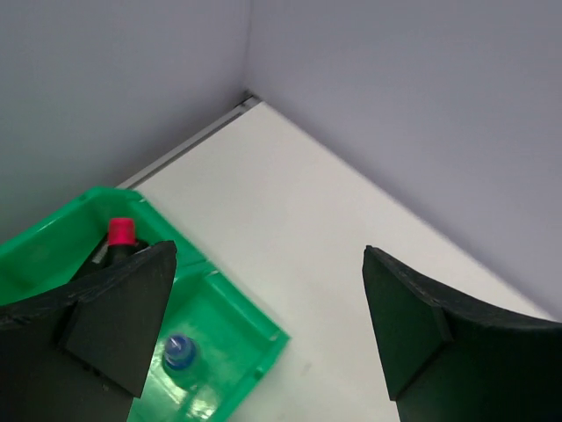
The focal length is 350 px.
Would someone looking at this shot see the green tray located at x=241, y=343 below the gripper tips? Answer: yes
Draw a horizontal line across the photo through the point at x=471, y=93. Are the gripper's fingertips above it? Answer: no
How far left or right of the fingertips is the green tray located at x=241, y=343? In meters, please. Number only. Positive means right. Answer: -0.04
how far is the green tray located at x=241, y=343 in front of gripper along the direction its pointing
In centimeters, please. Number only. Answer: 4
